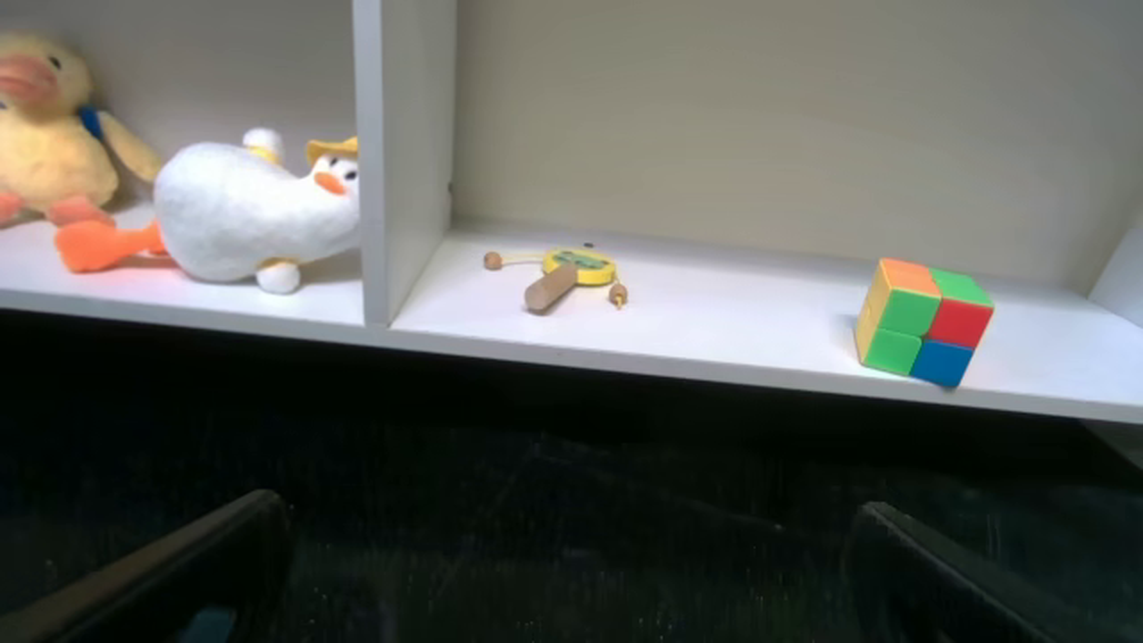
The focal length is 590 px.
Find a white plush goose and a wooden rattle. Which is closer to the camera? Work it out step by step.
White plush goose: pixel (252, 215), depth ≈ 32.4 cm
Wooden rattle: pixel (558, 275), depth ≈ 37.1 cm
Comparison: 32.4 < 37.1
Closer: white plush goose
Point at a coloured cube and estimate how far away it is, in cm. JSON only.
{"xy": [924, 322], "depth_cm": 31.8}
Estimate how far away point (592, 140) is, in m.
0.47
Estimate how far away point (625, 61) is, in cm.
44.3
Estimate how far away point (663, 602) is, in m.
0.29
